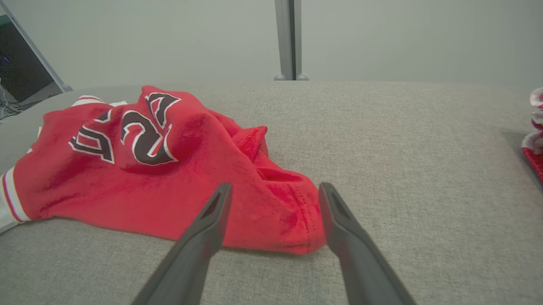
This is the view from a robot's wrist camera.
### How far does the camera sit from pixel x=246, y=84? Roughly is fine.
0.39 metres

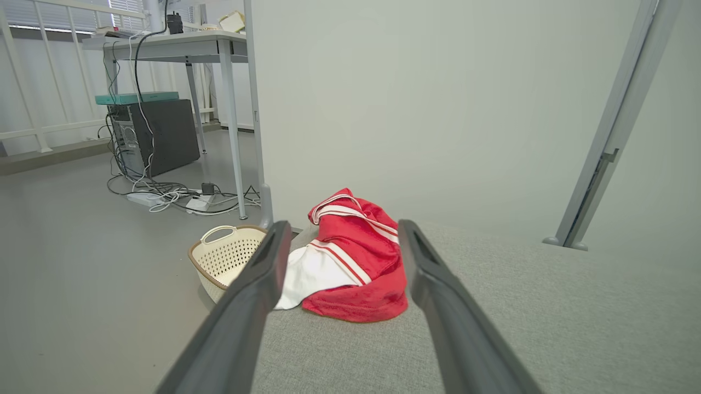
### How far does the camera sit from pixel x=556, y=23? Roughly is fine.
0.59 metres

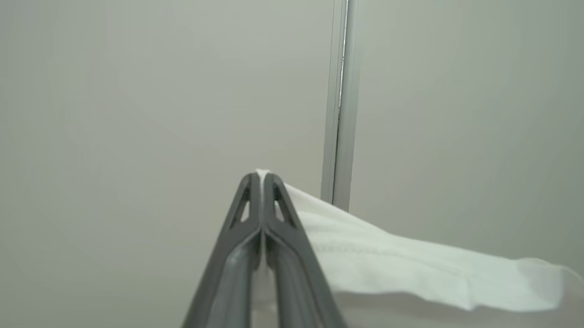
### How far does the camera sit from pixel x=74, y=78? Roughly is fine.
0.56 metres

